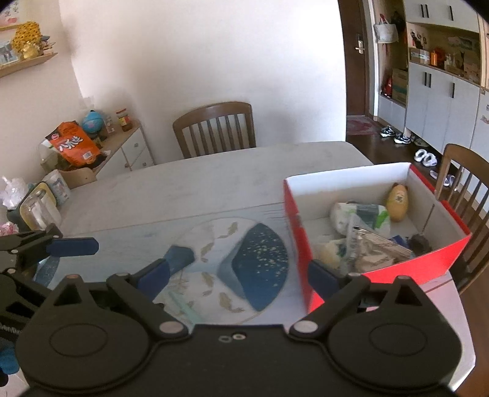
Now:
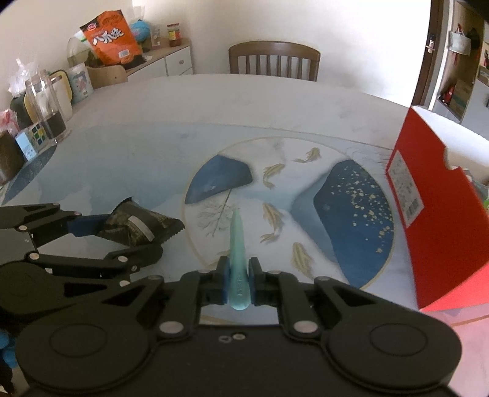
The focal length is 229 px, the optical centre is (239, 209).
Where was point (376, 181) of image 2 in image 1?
[278, 234]
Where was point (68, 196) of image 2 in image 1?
hidden
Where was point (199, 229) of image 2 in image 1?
[169, 296]
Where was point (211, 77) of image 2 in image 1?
[160, 169]
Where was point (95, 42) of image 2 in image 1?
[61, 149]
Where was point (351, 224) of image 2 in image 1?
[256, 272]
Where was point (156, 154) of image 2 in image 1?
[135, 252]
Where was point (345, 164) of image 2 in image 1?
[255, 229]
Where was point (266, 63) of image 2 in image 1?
[208, 128]
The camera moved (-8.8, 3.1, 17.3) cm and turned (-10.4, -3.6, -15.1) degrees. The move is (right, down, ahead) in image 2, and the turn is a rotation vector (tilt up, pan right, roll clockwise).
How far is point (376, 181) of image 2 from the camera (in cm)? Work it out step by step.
Same point in image 1: (278, 234)
Lens distortion: too large to triangulate
Estimated depth ≈ 26.9 cm
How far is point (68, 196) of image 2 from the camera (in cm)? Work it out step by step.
Same point in image 1: hidden, so can't triangulate
Estimated depth ≈ 26.8 cm
